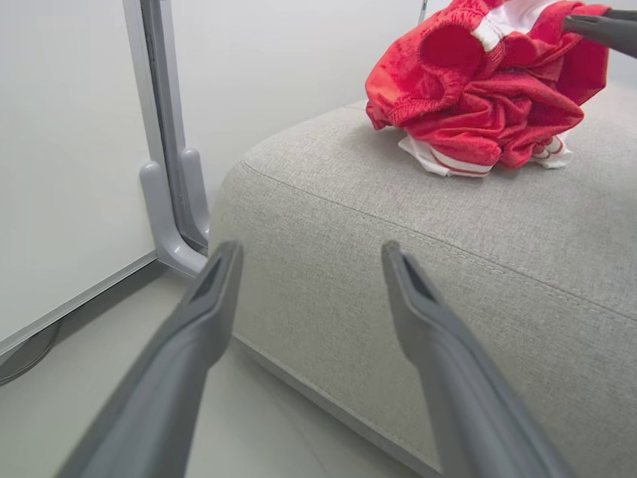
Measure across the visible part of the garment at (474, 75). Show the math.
Real size ~ 20.0 cm
Opposite edges: (371, 72), (605, 79)
Size in the image = sqrt((605 - 371)**2 + (79 - 72)**2) = 234 px
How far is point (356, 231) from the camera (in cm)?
31.3
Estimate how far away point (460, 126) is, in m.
0.30
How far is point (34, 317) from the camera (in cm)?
50.3
